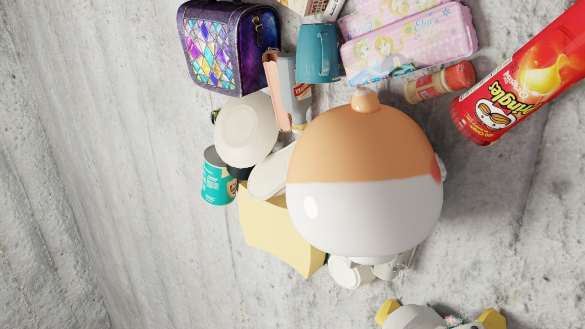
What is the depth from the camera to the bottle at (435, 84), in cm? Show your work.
Edge pixels: (403, 93), (475, 71)
Actual span across the view ≈ 11.8 cm
Span in pixels = √((475 − 403)² + (93 − 71)²) = 75 px
Focal length ≈ 420 px
Depth = focal length × actual span ÷ span in pixels = 420 × 11.8 ÷ 75 = 66.1 cm
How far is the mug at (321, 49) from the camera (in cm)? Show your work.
Edge pixels: (318, 23), (318, 83)
Actual span across the view ≈ 11.0 cm
Span in pixels = 83 − 23 = 60 px
Depth = focal length × actual span ÷ span in pixels = 420 × 11.0 ÷ 60 = 77.0 cm
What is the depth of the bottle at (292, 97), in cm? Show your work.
Edge pixels: (290, 53), (300, 133)
Actual span across the view ≈ 16.5 cm
Span in pixels = √((300 − 290)² + (133 − 53)²) = 81 px
Depth = focal length × actual span ÷ span in pixels = 420 × 16.5 ÷ 81 = 85.6 cm
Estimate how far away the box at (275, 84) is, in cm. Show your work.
Edge pixels: (270, 47), (283, 131)
Actual span across the view ≈ 18.0 cm
Span in pixels = √((283 − 270)² + (131 − 47)²) = 85 px
Depth = focal length × actual span ÷ span in pixels = 420 × 18.0 ÷ 85 = 88.9 cm
